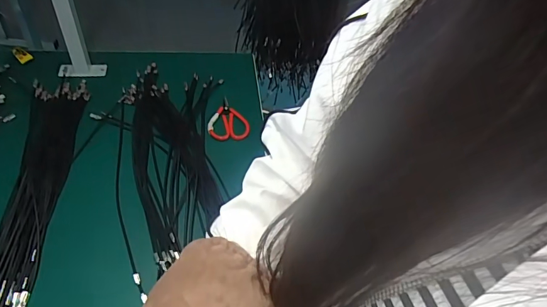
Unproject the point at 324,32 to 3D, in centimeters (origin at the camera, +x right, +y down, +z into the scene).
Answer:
(13.6, -32.6, 107.4)

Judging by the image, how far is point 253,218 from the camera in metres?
0.32

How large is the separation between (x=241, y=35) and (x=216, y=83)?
0.56 metres

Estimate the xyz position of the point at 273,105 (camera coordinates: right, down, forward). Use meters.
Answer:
(-0.001, -0.153, 1.246)

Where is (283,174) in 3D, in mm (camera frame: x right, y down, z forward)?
(8, 18, 324)

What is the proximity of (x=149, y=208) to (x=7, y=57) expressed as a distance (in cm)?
54.6

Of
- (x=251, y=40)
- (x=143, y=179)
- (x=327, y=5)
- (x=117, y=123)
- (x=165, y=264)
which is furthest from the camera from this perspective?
(x=251, y=40)

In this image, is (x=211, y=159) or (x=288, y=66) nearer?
(x=211, y=159)

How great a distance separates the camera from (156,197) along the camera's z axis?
650mm

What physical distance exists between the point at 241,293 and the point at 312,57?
0.92 m

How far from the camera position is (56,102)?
0.75 metres

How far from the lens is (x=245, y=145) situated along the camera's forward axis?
29.70 inches

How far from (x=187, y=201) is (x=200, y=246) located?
35.2cm

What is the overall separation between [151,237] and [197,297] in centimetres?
34.2

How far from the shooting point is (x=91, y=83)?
0.84 metres

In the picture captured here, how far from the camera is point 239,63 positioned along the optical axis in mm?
952

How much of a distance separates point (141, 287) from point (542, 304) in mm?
530

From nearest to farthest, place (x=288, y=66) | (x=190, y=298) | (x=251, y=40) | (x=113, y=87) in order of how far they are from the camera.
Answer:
(x=190, y=298) < (x=113, y=87) < (x=288, y=66) < (x=251, y=40)

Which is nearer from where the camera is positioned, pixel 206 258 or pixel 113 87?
pixel 206 258

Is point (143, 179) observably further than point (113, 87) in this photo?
No

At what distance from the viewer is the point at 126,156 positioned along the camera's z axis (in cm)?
71.1

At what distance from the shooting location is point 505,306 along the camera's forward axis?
132 millimetres

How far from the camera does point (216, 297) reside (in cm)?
28.2
